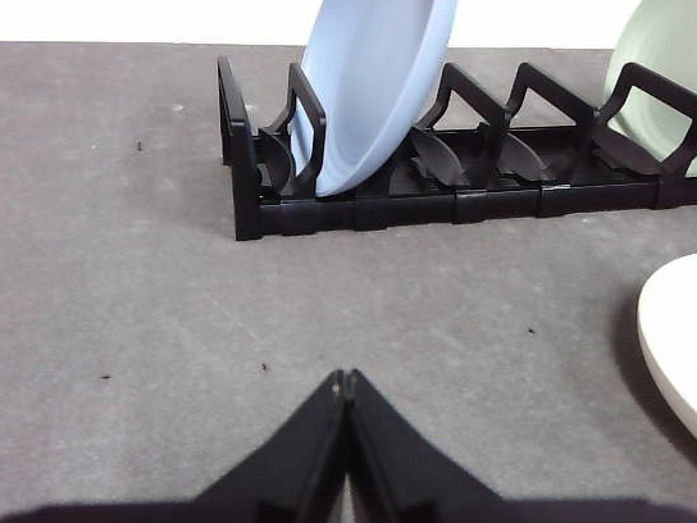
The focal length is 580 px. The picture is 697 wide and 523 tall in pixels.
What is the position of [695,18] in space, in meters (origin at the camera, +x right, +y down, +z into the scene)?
(0.287, -0.201, 0.487)

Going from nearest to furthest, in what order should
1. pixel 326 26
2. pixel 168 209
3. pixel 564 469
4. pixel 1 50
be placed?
pixel 564 469
pixel 168 209
pixel 326 26
pixel 1 50

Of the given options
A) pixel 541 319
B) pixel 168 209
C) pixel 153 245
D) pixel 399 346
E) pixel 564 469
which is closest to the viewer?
pixel 564 469

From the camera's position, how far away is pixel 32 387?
0.263 metres

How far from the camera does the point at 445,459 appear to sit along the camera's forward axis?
8.8 centimetres

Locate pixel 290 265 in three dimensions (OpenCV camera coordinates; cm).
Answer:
(-3.5, 0.3, 35.3)

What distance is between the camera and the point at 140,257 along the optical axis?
0.347m

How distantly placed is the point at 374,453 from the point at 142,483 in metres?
0.174

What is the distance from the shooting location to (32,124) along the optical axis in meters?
0.479

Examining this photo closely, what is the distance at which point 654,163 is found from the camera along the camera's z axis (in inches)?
17.77

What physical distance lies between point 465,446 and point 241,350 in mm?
117

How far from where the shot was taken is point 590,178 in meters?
0.450

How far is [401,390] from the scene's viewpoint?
0.918ft

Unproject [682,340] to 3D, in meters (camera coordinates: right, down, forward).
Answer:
(0.177, 0.042, 0.311)

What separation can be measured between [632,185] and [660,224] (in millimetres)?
35

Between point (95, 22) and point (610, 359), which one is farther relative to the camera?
point (95, 22)

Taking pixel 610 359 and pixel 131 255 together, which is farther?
pixel 131 255

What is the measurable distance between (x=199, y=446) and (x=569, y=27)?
765mm

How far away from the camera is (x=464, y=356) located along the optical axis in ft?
0.988

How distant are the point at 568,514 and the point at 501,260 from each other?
1.081ft

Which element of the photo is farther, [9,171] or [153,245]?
[9,171]

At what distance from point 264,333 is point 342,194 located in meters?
0.122

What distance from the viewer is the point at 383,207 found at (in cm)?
38.8
